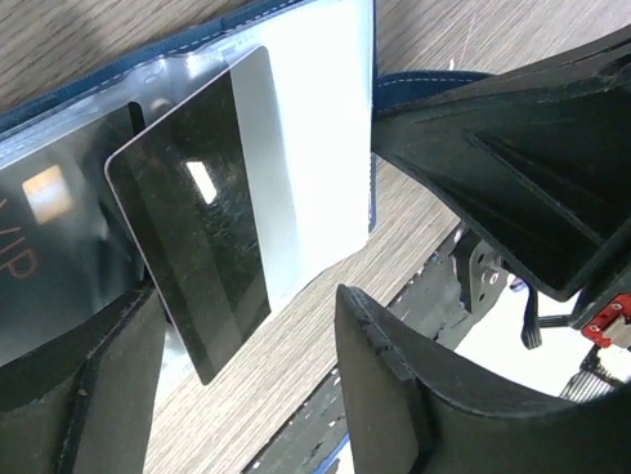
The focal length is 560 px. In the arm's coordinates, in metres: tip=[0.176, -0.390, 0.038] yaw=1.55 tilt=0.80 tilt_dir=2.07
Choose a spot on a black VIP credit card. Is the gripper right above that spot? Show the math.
Black VIP credit card: at (22, 249)
Spot straight below the gripper: (220, 276)
Offset right in the picture: about -0.050 m
Offset up in the picture: about 0.028 m
Picture right, in the arm's axes = (cos(yaw), sin(yaw)) = (cos(1.55), sin(1.55)) = (0.021, 1.000)
Picture up, in the arm's axes = (-sin(yaw), cos(yaw)) = (-1.000, 0.021)
Move = offset right * picture right + offset up * picture up = -0.050 * (0.021, 1.000) + 0.028 * (-1.000, 0.021) = (-0.029, -0.049) m
New position = tip + move = (0.176, -0.390) + (-0.029, -0.049) = (0.147, -0.439) m
Distance to move = sqrt((-0.029)^2 + (-0.049)^2) = 0.057 m
Lined up (within 0.02 m)? 0.057 >= 0.02, so no
